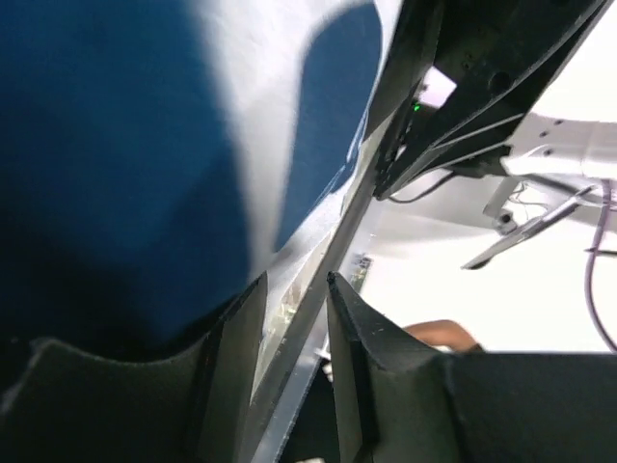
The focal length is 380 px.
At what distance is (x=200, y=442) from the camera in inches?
2.92

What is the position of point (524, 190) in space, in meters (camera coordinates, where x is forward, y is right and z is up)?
(0.886, 0.516, 0.103)

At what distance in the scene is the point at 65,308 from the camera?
7.0 centimetres

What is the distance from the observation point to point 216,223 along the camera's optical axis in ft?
0.296

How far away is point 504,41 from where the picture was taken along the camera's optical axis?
14.1 cm

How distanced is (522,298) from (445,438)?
1169 mm

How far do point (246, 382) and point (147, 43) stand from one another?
0.342 feet

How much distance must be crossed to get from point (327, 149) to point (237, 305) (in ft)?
0.173

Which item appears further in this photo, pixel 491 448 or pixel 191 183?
pixel 191 183

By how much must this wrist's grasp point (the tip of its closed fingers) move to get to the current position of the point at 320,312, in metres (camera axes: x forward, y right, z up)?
(0.292, 0.022, -0.073)

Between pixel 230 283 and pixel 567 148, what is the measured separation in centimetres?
43.7

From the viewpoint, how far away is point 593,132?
15.43 inches

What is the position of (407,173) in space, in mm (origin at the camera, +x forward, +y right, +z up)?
(189, 50, 30)

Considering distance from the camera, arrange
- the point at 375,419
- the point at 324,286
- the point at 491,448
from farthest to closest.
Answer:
the point at 324,286
the point at 375,419
the point at 491,448

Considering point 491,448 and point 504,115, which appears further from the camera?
point 504,115

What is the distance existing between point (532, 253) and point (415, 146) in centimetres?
105.8

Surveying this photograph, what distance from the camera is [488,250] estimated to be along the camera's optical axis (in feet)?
3.295

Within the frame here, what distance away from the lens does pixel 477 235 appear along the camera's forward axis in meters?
1.115

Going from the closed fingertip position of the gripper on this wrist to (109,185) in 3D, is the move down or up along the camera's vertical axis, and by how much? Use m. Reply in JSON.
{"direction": "up", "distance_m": 0.026}

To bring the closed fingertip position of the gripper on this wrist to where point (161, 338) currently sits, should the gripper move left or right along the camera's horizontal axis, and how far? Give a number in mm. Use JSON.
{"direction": "left", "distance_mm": 26}

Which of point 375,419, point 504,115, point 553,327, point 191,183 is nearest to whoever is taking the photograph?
point 375,419

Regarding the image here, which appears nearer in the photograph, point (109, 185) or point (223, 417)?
point (109, 185)

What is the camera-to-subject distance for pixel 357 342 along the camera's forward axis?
0.257 feet

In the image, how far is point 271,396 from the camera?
352 mm

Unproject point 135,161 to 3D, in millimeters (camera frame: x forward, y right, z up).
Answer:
(68, -31, 13)

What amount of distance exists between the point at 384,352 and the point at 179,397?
0.121ft

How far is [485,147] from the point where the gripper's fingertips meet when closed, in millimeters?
131
